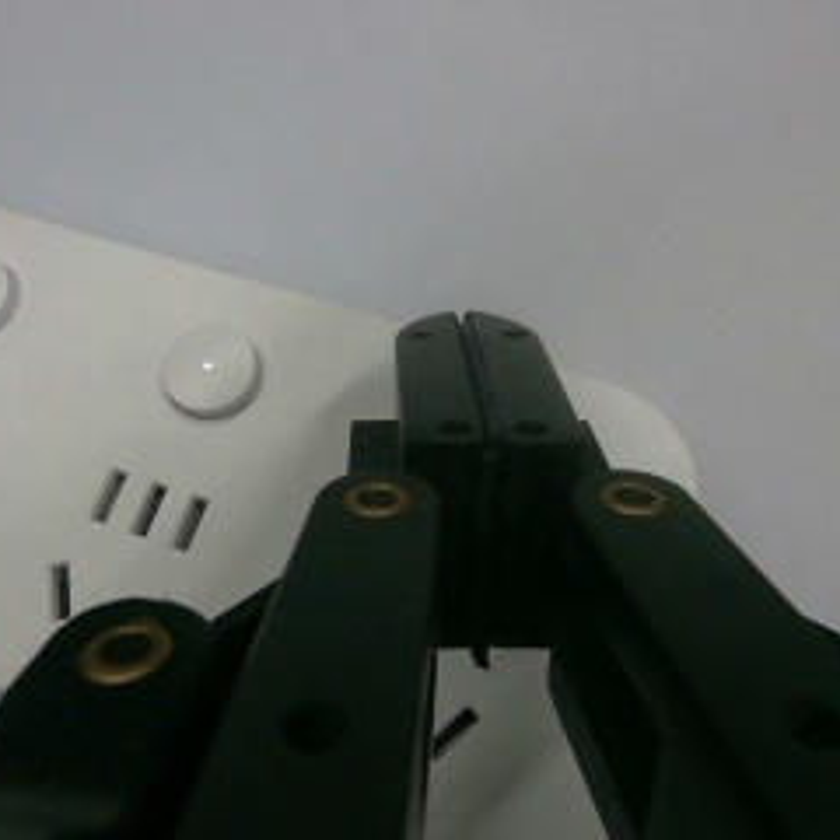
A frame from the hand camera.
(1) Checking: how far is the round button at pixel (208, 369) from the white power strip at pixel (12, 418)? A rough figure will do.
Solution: 1 inch
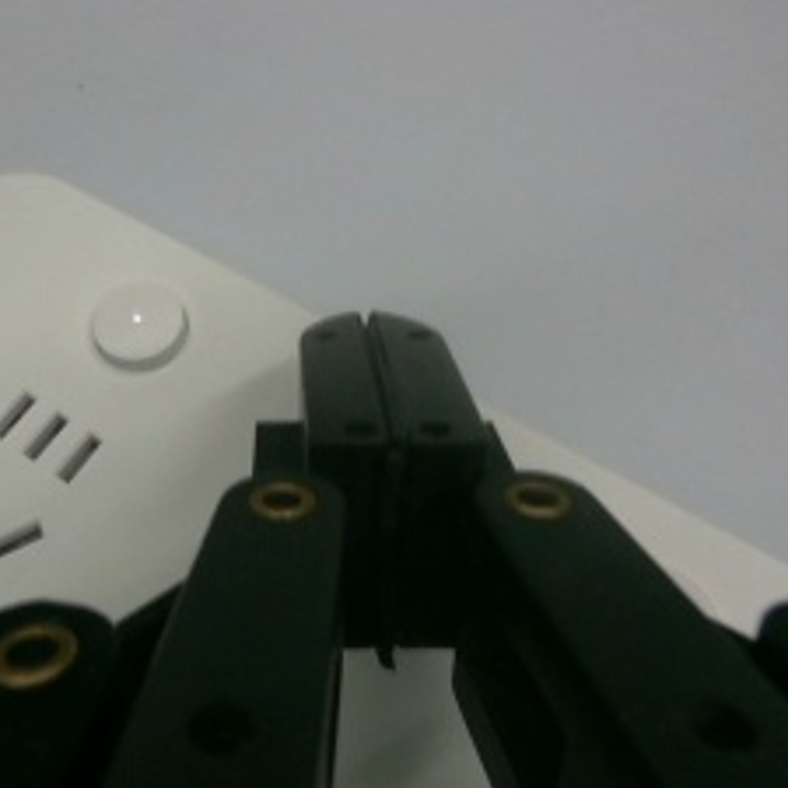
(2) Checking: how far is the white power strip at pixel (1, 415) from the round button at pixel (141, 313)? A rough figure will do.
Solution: 1 inch
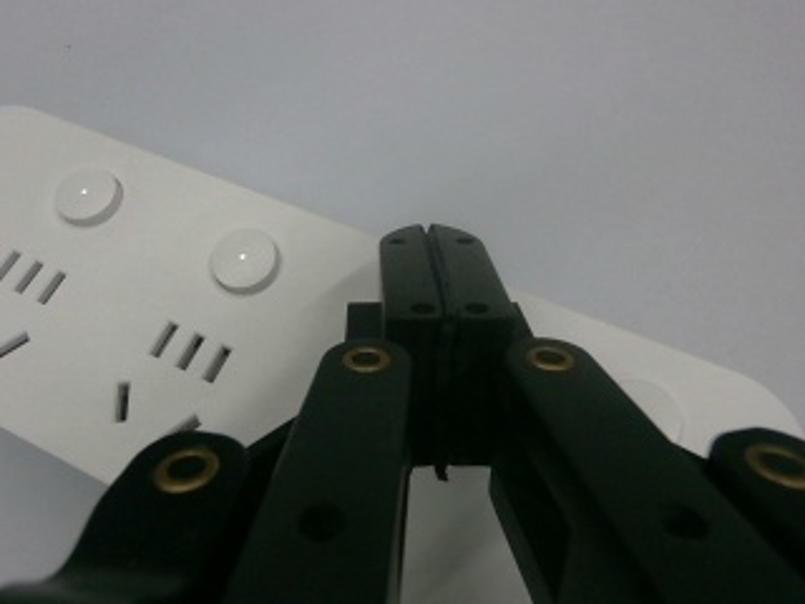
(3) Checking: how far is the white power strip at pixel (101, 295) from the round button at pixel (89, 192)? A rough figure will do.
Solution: 1 inch
